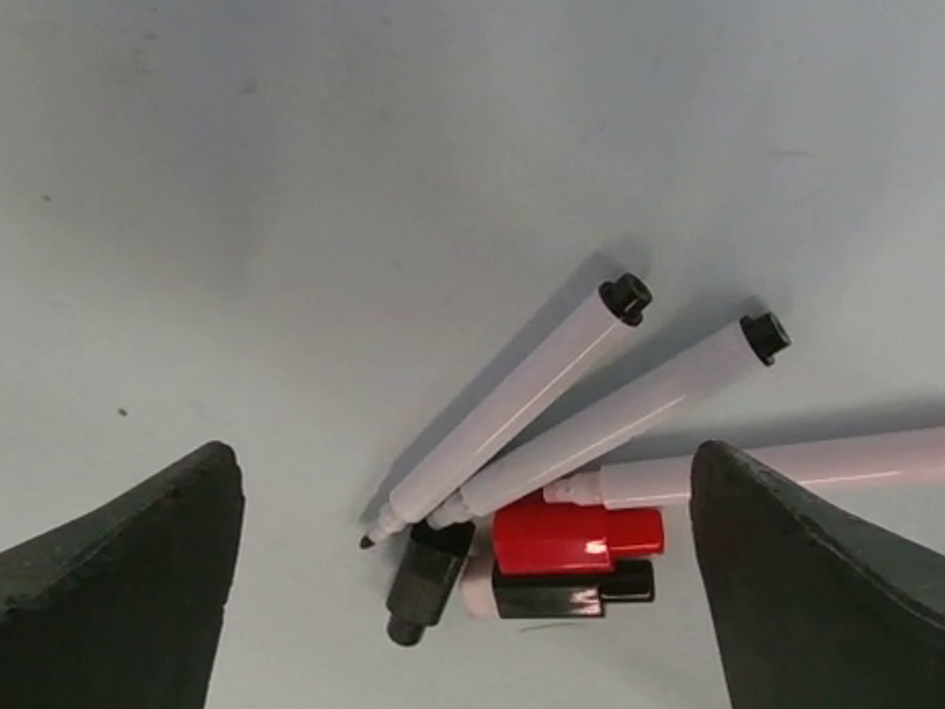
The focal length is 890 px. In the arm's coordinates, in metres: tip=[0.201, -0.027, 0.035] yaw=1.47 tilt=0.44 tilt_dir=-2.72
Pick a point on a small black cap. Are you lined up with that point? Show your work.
Small black cap: pixel (759, 326)
Where the gripper would land: (500, 376)
Gap right in the image ≈ 0.048 m
Gap up in the image ≈ 0.016 m
Image right, in the arm's axes = (cos(yaw), sin(yaw)) = (cos(1.47), sin(1.47)) = (0.101, 0.995)
Image up, in the arm's axes = (-sin(yaw), cos(yaw)) = (-0.995, 0.101)
Move = gap right × image right + gap up × image up = 0.048 × (0.101, 0.995) + 0.016 × (-0.995, 0.101) = (-0.011, 0.049) m
Target = tip + move = (0.201, -0.027) + (-0.011, 0.049) = (0.190, 0.022) m
Distance to move = √((-0.011)² + 0.049²) = 0.050 m
Lined up (within 0.02 m)? 0.050 ≥ 0.02, so no
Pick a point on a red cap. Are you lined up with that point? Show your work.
Red cap: pixel (554, 539)
Where the gripper would land: (500, 376)
Gap right in the image ≈ 0.013 m
Gap up in the image ≈ -0.031 m
Image right, in the arm's axes = (cos(yaw), sin(yaw)) = (cos(1.47), sin(1.47)) = (0.101, 0.995)
Image up, in the arm's axes = (-sin(yaw), cos(yaw)) = (-0.995, 0.101)
Move = gap right × image right + gap up × image up = 0.013 × (0.101, 0.995) + (-0.031) × (-0.995, 0.101) = (0.032, 0.010) m
Target = tip + move = (0.201, -0.027) + (0.032, 0.010) = (0.233, -0.017) m
Distance to move = √(0.032² + 0.010²) = 0.034 m
Lined up (within 0.02 m)? 0.034 ≥ 0.02, so no
